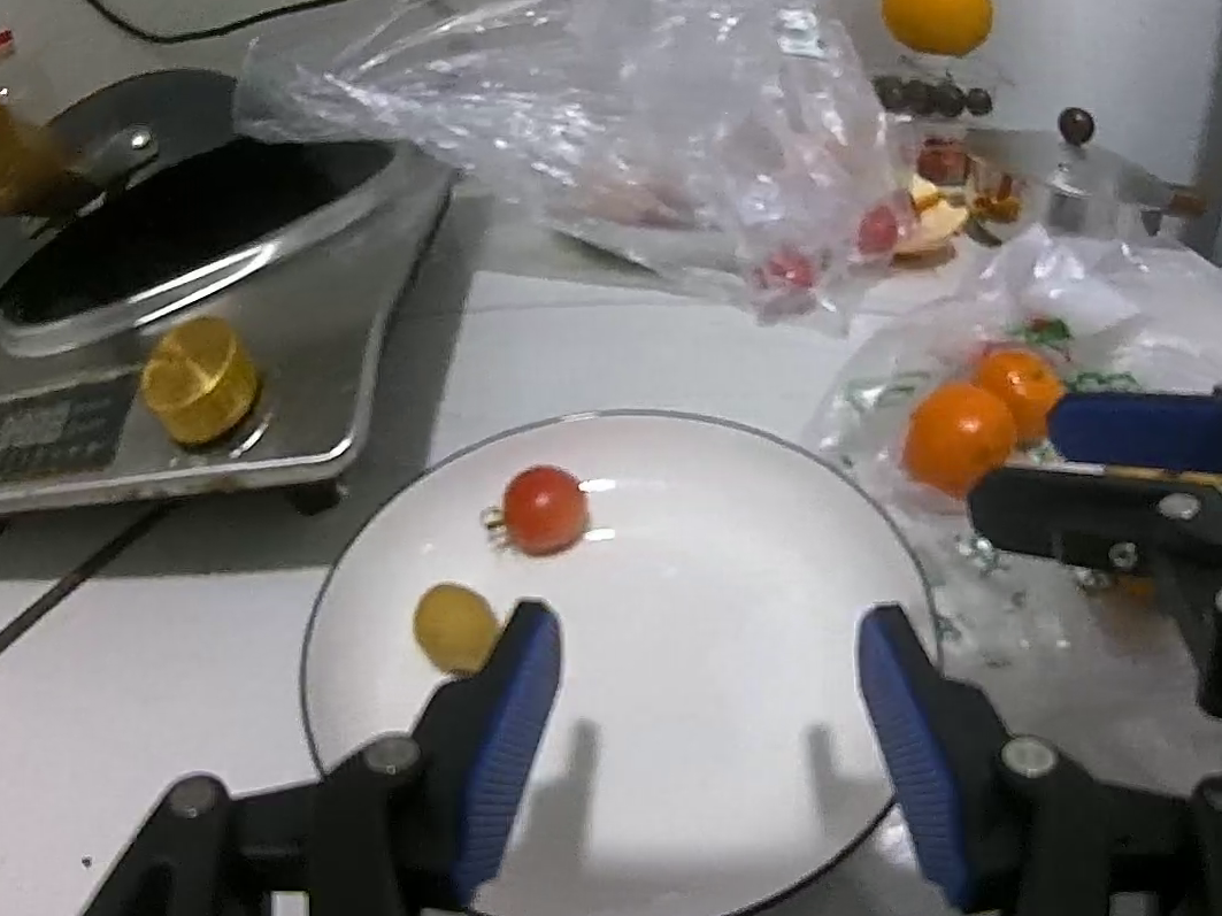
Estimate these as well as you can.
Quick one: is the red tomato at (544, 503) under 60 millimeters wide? yes
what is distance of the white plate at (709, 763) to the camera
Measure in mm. About 174 millimeters.
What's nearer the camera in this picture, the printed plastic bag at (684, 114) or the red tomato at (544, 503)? The red tomato is in front.
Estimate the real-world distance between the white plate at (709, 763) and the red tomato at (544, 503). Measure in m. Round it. My estimate is 0.10 meters.
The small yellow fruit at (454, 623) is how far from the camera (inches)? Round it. Looks like 7 inches.
